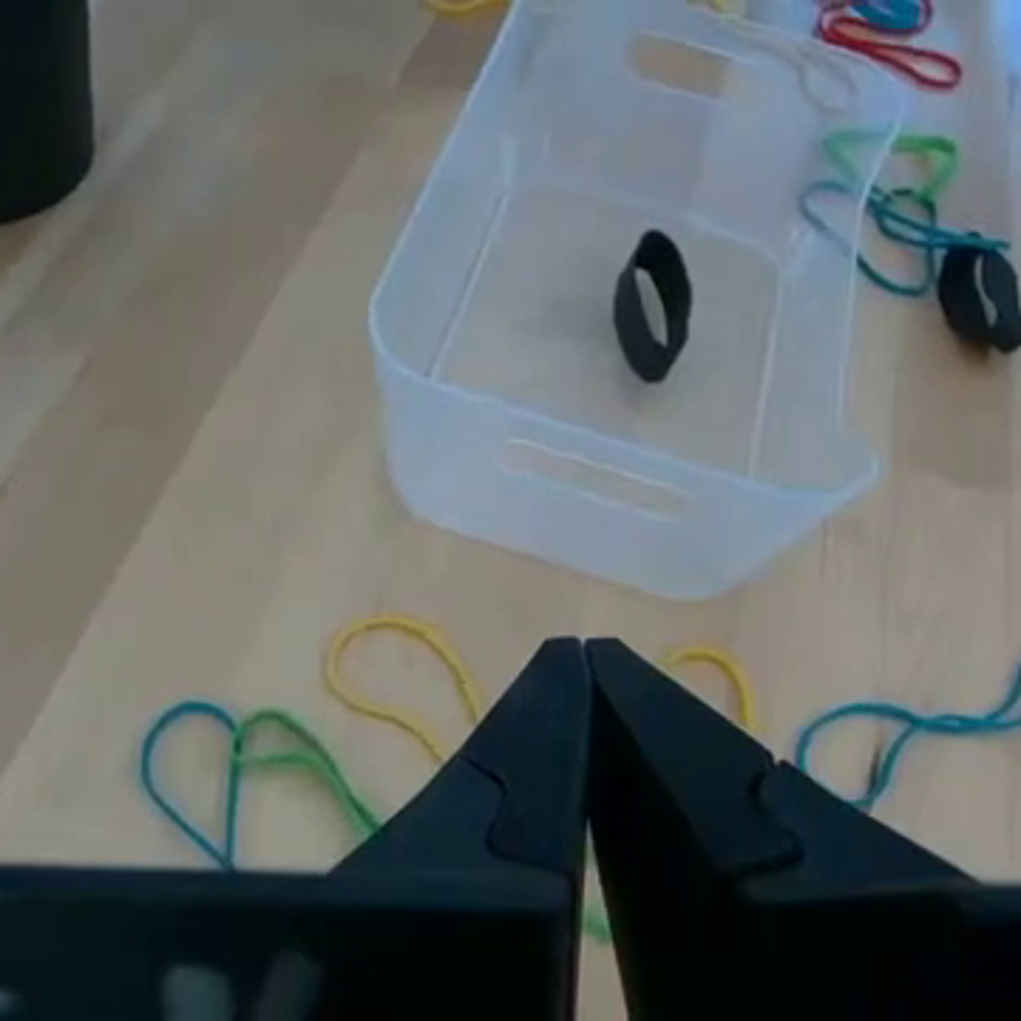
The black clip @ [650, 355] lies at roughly 332 mm from the camera.
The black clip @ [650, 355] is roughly 30 mm across.
